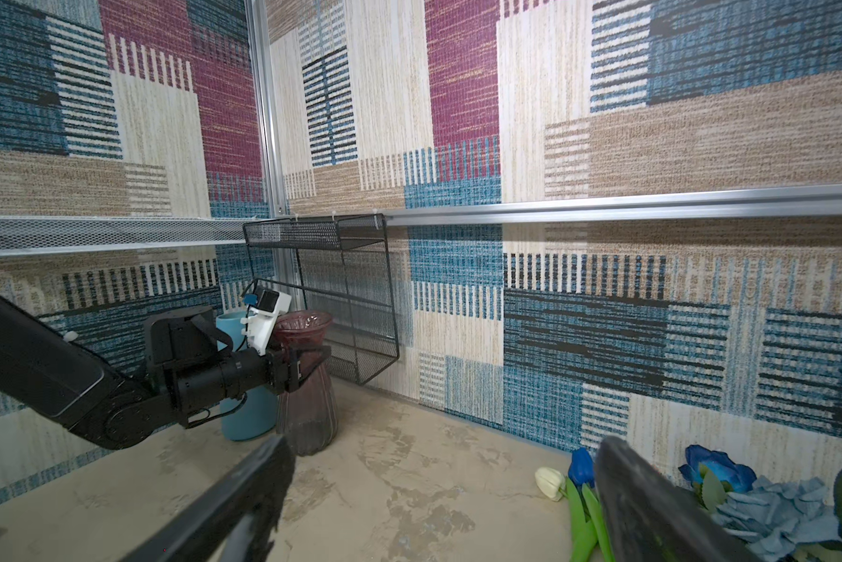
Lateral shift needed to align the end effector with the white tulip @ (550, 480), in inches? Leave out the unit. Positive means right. 5.9
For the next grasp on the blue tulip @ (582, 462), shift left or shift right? right
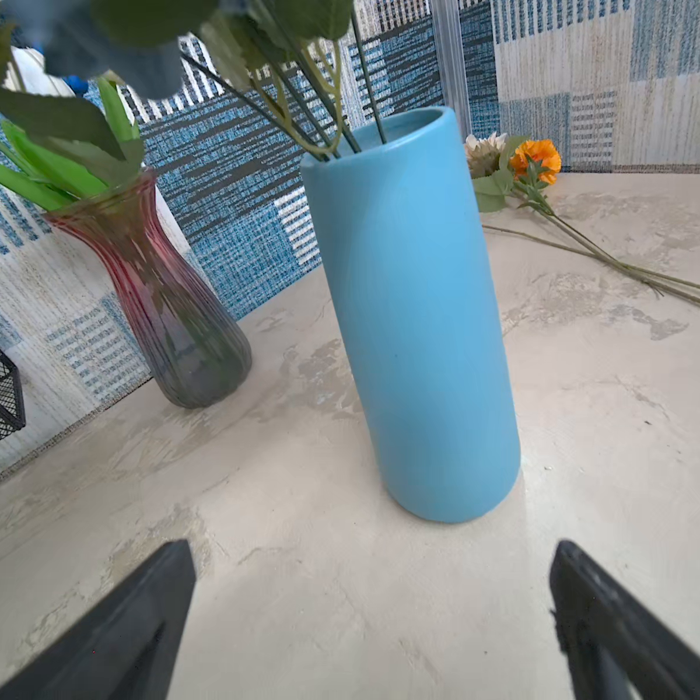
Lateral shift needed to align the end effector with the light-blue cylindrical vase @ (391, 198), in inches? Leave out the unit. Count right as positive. 0.4
